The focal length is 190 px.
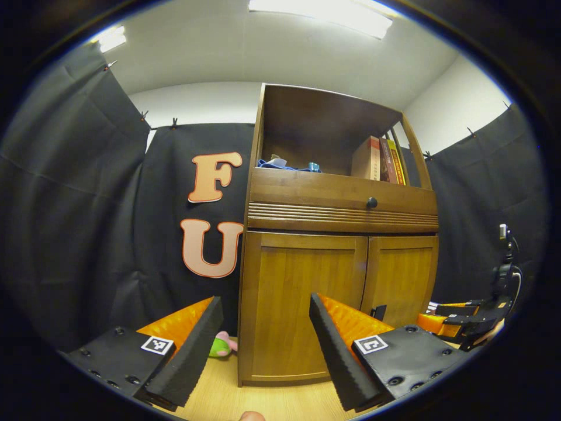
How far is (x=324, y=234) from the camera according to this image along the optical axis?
15.17 inches

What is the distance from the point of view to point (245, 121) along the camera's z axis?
111.7 centimetres

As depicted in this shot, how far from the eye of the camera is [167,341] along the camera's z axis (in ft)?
0.196

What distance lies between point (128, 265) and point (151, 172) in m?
0.574

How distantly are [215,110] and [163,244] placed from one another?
1.195m

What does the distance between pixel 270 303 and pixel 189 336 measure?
0.305 metres

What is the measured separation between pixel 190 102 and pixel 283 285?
1750mm

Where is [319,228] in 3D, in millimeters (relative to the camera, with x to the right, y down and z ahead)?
(81, 43, 383)

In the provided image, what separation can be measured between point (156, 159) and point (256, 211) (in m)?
0.885

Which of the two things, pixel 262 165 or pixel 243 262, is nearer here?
pixel 243 262

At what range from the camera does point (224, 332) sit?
25.78 inches

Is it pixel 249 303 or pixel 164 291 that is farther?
pixel 164 291

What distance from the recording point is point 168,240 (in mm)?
795

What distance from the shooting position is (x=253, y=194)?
389 millimetres

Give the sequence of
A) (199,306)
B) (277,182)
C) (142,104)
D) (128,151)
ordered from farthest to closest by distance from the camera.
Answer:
(142,104), (128,151), (277,182), (199,306)

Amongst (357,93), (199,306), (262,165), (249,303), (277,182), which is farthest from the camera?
(357,93)

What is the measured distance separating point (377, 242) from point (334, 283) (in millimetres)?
148

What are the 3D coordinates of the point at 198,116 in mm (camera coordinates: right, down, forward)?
(-608, -820, 1159)

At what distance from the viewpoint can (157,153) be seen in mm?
879

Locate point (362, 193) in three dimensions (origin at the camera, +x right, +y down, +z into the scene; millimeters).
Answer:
(195, -45, 416)

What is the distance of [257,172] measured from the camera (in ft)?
1.328

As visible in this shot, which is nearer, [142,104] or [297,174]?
[297,174]

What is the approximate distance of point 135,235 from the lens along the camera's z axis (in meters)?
0.714
